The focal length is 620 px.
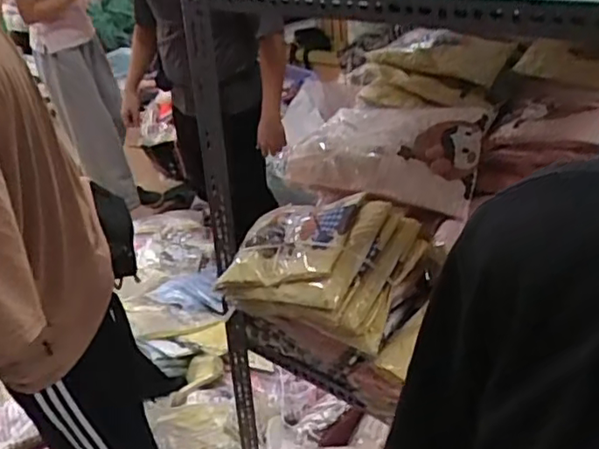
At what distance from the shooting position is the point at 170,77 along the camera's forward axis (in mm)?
1837

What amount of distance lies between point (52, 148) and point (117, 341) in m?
0.927

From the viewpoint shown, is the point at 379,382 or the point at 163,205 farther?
the point at 163,205

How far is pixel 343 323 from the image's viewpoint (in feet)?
2.755

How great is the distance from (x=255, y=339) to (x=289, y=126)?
195.5 cm

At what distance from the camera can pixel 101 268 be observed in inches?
39.05

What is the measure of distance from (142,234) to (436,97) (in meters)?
1.521

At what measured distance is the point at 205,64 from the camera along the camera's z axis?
0.858 m

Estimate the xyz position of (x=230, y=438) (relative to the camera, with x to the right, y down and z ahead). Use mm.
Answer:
(-162, 504, 1452)

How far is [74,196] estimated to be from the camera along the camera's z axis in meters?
0.936

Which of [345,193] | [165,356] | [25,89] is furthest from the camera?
[165,356]

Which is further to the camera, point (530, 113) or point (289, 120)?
point (289, 120)

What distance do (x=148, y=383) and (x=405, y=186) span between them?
43.24 inches

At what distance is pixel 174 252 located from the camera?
2.217 meters

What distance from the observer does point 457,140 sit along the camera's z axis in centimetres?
98.6

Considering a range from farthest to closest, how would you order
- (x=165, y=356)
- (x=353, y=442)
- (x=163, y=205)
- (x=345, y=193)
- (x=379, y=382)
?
(x=163, y=205) → (x=165, y=356) → (x=353, y=442) → (x=345, y=193) → (x=379, y=382)

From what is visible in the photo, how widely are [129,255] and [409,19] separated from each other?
0.624 metres

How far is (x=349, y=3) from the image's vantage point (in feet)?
2.107

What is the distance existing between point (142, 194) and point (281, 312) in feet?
6.475

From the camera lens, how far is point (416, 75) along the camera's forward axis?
3.545 feet

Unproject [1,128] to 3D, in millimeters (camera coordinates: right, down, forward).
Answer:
(-357, -115, 741)

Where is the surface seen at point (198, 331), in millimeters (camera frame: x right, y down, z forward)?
(-300, 317, 1829)
